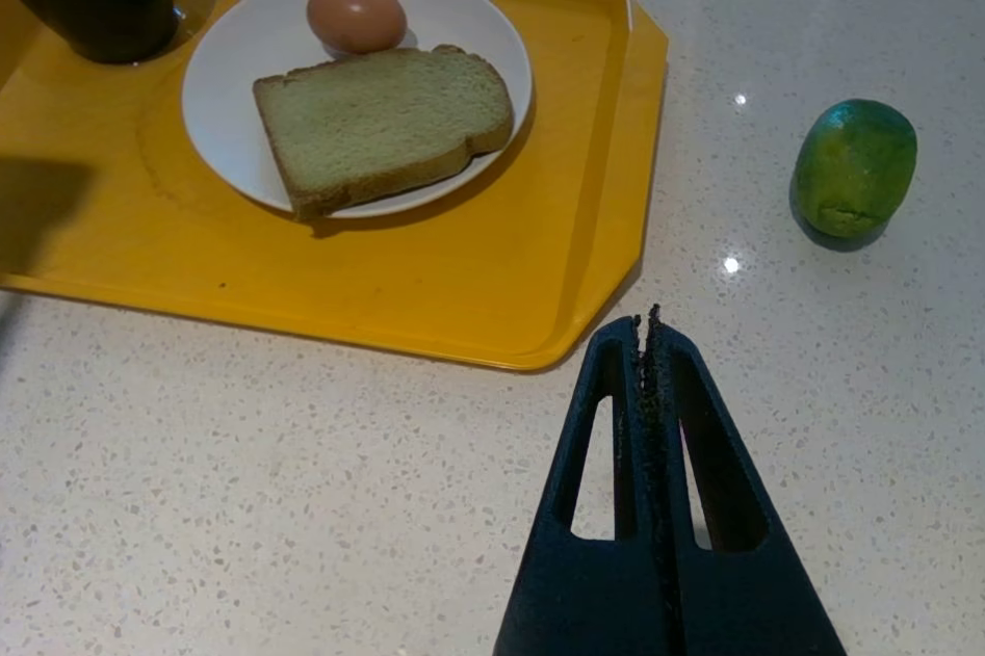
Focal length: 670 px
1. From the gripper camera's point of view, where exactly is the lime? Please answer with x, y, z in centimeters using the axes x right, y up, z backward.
(14.0, 11.2, -32.8)
